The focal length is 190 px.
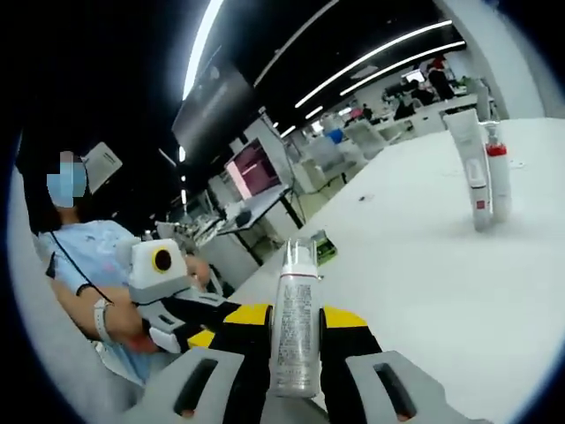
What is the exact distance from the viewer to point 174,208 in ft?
13.164

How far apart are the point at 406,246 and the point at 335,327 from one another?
0.924 ft

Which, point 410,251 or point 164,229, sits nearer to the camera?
point 410,251

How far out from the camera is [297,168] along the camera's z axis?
3563mm

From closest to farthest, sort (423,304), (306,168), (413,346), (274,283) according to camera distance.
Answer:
(413,346) < (423,304) < (274,283) < (306,168)

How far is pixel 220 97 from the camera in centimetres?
56.9

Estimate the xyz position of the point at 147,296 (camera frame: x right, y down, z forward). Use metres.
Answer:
(-0.147, 0.075, 0.133)

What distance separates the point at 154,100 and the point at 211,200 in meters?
1.895

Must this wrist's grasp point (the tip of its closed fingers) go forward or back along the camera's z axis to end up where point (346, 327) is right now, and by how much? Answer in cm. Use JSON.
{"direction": "back", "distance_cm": 5.0}

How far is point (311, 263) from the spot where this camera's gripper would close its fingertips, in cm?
2.7

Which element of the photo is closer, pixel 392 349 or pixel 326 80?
pixel 392 349

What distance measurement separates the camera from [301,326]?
0.304ft

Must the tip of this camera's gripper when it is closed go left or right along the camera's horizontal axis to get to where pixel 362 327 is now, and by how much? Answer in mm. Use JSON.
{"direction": "right", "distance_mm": 22}

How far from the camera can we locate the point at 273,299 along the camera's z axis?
389mm

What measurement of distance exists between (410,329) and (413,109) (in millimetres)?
2695

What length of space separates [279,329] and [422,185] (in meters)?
0.519

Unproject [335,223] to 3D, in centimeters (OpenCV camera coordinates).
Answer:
(12.1, 0.4, 54.5)

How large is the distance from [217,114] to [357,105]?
5071 mm

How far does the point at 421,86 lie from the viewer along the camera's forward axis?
8.512 ft

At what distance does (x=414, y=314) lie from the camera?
0.183 meters

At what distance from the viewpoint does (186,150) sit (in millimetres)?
865

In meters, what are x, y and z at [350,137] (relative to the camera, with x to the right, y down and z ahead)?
(0.649, -0.962, 1.913)

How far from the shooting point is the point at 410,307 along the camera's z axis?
0.635ft

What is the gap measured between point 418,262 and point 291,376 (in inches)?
10.65

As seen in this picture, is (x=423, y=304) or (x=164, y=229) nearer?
(x=423, y=304)

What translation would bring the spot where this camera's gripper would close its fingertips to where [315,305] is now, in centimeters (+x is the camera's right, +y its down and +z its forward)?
(0.2, -0.5, -2.3)

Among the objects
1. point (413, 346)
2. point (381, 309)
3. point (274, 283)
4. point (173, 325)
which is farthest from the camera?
point (274, 283)
